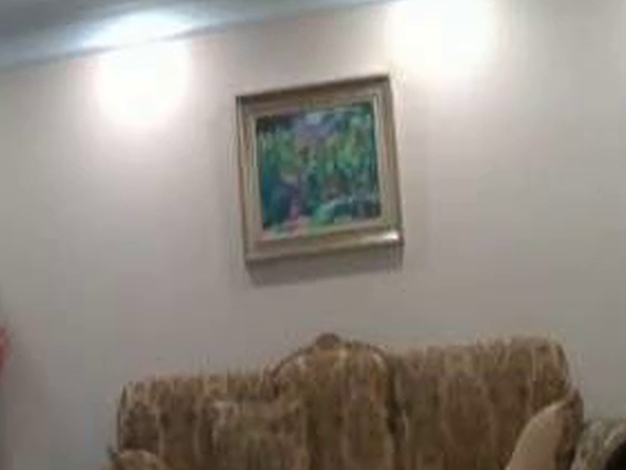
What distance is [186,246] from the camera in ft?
11.881

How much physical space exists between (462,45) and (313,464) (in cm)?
172.9

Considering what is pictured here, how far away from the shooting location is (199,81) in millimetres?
3728

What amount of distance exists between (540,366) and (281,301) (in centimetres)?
118.4

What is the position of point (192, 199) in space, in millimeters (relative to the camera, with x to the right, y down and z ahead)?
(-616, -138, 3649)

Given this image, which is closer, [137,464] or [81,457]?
[137,464]

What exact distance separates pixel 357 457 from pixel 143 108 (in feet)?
5.625

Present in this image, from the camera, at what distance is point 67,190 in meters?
3.648

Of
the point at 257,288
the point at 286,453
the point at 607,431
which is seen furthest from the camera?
the point at 257,288

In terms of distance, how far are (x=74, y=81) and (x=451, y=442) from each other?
2.312 m

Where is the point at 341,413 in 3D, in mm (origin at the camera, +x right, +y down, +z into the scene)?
(122, 594, 3236)

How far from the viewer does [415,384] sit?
3.257 metres

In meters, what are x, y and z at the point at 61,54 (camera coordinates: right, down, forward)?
(-1.344, -0.729, 3.741)

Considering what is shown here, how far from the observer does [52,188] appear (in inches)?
143.64

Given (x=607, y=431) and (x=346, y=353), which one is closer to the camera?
(x=607, y=431)

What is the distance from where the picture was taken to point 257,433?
307.5 cm

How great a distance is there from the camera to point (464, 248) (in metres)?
3.640

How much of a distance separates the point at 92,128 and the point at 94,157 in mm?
118

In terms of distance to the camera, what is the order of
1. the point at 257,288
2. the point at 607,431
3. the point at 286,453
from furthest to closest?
the point at 257,288
the point at 286,453
the point at 607,431

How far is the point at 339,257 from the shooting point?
3631 mm

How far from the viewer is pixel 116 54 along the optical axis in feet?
12.280

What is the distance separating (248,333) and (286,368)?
33.1 cm
